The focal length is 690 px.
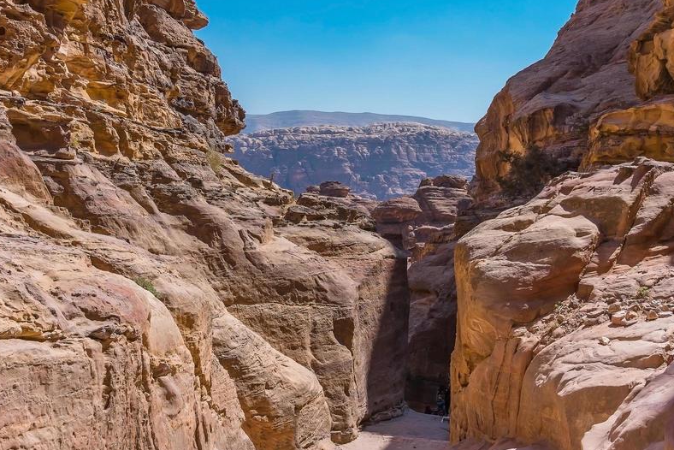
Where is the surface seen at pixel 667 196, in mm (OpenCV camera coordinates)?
(5621, -496, 11553)

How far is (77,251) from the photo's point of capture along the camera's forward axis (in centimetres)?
870

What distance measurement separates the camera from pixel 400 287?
2092 centimetres

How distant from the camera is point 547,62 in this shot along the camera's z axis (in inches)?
1159

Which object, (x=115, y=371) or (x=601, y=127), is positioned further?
(x=601, y=127)

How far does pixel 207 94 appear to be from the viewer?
2527cm

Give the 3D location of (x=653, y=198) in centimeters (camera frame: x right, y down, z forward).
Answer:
(538, -45, 1155)

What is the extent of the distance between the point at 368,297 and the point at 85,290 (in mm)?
11847

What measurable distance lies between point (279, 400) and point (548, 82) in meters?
20.4

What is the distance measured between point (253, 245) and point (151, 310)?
24.1 feet

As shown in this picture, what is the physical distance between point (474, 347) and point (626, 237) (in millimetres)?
3062

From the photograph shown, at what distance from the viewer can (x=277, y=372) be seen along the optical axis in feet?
43.9

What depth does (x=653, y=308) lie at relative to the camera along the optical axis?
9.01 m

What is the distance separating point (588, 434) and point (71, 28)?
17061 mm

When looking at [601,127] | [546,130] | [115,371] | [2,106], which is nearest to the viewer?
[115,371]

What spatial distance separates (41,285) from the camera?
7192mm

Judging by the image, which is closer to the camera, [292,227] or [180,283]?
[180,283]

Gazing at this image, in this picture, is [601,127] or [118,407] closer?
[118,407]

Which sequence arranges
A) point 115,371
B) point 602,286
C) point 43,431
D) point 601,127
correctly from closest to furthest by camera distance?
point 43,431 < point 115,371 < point 602,286 < point 601,127

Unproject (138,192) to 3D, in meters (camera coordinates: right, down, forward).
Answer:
(-4.28, -0.74, 15.06)

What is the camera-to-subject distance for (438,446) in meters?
15.5

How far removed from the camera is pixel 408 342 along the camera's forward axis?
22740mm

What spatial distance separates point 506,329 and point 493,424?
54.9 inches
